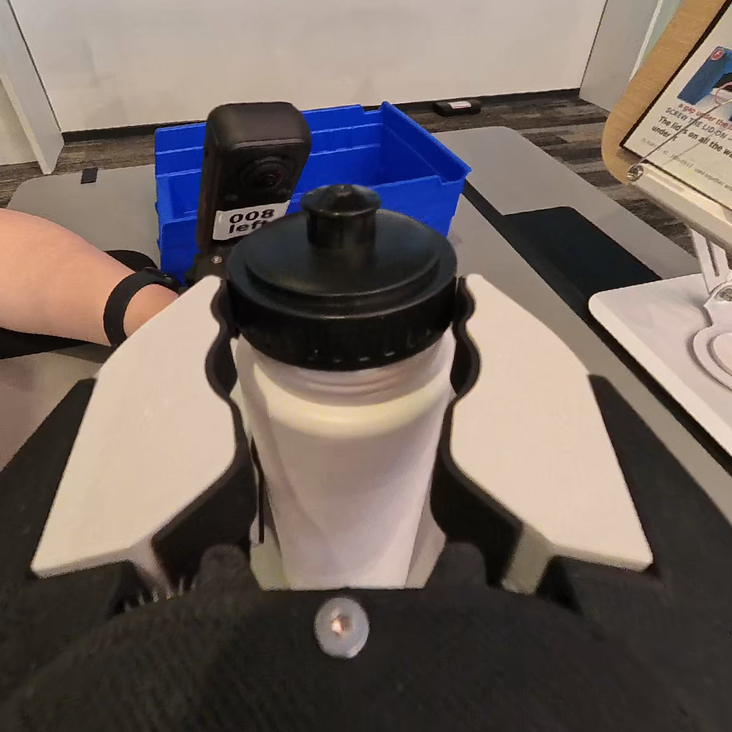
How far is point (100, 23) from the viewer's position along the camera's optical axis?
2.06 m

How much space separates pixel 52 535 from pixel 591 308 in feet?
1.49

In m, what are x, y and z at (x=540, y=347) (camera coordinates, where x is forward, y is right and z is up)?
(0.101, 0.037, 0.005)

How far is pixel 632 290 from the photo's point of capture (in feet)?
1.49

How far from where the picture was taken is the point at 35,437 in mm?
78

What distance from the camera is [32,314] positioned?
346 millimetres

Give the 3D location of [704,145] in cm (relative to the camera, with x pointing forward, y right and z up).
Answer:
(30.4, 23.0, 15.3)

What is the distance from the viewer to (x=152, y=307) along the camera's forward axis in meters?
0.32

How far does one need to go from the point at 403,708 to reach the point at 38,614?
0.142 feet

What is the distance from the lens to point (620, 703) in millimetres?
51

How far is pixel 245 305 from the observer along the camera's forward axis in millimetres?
118

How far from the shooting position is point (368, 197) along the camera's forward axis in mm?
120

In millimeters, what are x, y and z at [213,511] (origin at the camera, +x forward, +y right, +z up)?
(72, -23, -21)

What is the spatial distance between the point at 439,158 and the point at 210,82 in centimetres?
257.7

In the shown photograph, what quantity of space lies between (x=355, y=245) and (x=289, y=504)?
0.10 metres

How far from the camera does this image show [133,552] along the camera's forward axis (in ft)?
0.21
